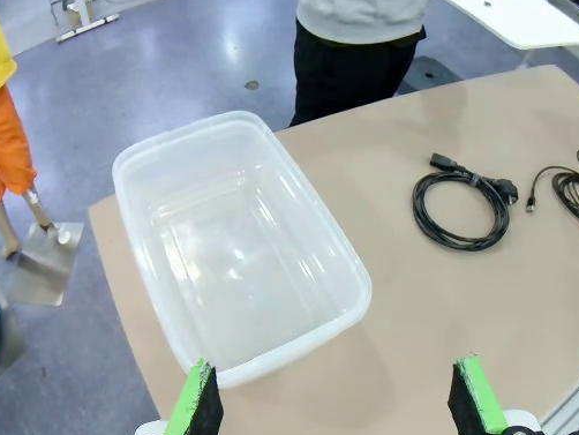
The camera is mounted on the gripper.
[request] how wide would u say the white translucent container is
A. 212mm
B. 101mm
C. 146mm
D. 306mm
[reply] A
